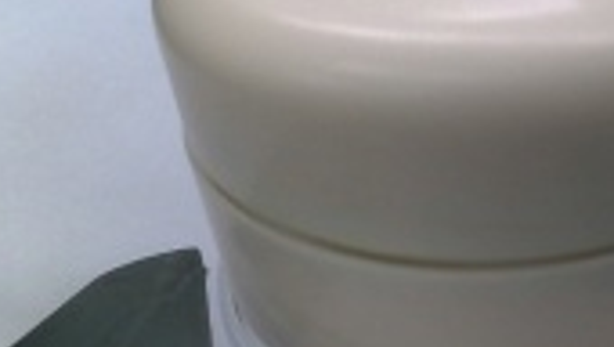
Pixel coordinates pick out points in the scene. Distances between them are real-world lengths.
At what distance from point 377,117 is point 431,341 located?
0.026 metres

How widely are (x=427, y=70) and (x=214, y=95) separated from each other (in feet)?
0.075

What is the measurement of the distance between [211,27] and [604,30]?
0.036 metres

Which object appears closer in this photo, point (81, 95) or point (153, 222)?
point (153, 222)

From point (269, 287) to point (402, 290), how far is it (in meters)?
0.015

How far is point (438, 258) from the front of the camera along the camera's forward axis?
72 mm

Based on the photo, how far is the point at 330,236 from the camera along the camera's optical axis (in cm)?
7.7

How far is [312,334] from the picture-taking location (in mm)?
88

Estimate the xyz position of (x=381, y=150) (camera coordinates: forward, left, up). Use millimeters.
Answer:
(69, -7, 2)

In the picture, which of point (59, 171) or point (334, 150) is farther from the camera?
point (59, 171)

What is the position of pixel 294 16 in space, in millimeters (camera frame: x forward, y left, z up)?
(72, 1, 14)

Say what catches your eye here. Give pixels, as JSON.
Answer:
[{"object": "clear-bodied shaker", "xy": [489, 251]}]

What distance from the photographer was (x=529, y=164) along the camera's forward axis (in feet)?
0.213

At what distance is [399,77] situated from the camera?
6.6 centimetres

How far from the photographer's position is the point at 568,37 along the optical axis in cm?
6.3

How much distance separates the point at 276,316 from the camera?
3.23 inches

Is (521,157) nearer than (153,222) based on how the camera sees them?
Yes

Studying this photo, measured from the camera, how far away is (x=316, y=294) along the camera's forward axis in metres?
0.083
